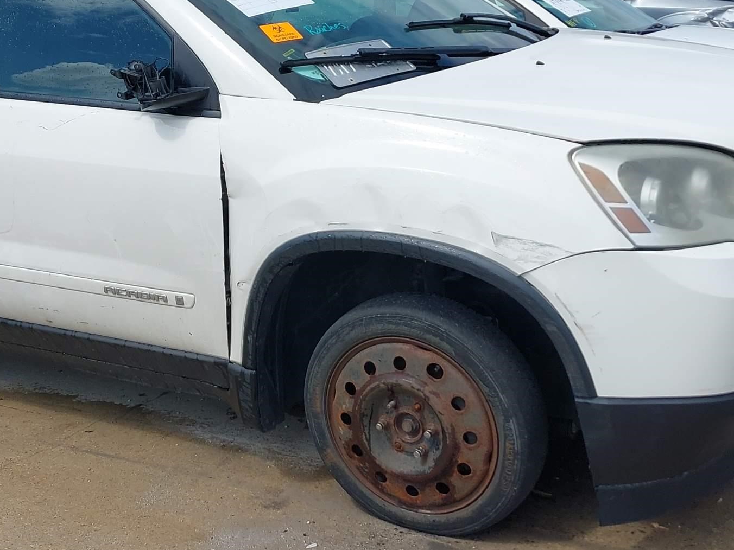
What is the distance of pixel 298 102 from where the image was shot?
328 centimetres

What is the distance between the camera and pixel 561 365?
129 inches

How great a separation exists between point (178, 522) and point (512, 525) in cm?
102

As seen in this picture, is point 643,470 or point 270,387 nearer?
point 643,470

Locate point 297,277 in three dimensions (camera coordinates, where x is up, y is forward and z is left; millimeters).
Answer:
(-7, 3442, 211)

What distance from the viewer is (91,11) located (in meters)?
3.62

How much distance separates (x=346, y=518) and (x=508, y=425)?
0.71 meters

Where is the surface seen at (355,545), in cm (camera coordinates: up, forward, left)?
(-79, 338, 4)

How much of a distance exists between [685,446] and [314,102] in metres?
1.36

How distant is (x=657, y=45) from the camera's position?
4.04m

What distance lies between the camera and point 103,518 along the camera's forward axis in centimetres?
359

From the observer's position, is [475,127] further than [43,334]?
No

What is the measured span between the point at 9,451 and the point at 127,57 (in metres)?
1.55

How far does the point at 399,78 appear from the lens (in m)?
3.48

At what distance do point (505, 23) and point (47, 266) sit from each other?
74.0 inches

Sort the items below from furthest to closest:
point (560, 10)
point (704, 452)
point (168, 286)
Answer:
point (560, 10) > point (168, 286) > point (704, 452)

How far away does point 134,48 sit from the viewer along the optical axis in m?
3.55

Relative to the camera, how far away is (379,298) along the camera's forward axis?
3309mm

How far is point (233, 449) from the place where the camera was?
408 centimetres

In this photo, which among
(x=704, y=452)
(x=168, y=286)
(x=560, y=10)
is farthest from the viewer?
(x=560, y=10)

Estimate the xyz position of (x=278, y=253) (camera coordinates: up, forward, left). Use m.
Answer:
(0.06, 3.28, 0.26)

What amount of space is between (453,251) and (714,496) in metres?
1.27
